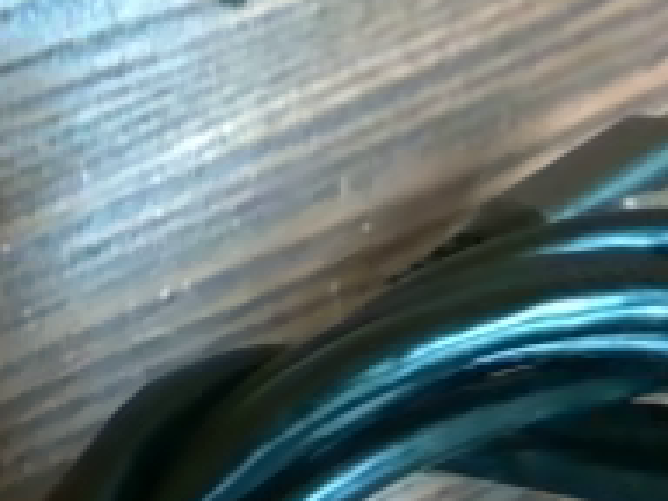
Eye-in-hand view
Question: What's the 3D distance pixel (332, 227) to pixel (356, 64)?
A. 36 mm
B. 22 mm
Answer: B

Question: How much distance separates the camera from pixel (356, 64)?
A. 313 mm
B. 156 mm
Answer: B

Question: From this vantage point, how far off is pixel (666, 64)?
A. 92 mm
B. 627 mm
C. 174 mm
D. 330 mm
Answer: C

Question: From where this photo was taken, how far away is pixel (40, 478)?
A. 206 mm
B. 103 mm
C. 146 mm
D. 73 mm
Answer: C

